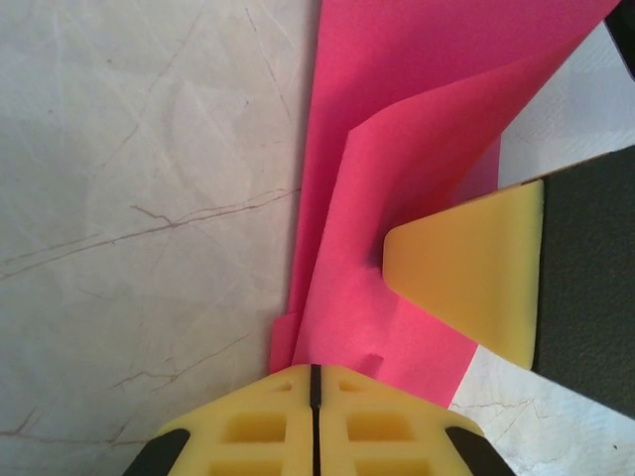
point x=372, y=188 distance from lens:
99 mm
point x=507, y=164 depth:
149 mm
camera range to point x=362, y=404:
70 mm
